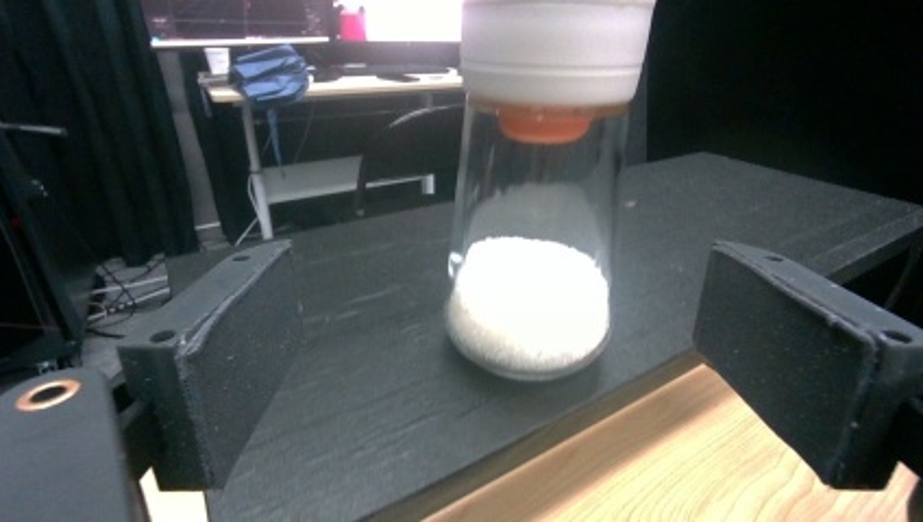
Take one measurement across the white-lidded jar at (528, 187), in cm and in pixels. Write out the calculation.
True size ≈ 4.7 cm
Endpoints: (457, 183), (614, 192)
Size in pixels = sqrt((614 - 457)^2 + (192 - 183)^2) = 157 px
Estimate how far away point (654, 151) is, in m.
1.312
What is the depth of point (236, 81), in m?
1.335
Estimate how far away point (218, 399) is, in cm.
7.1
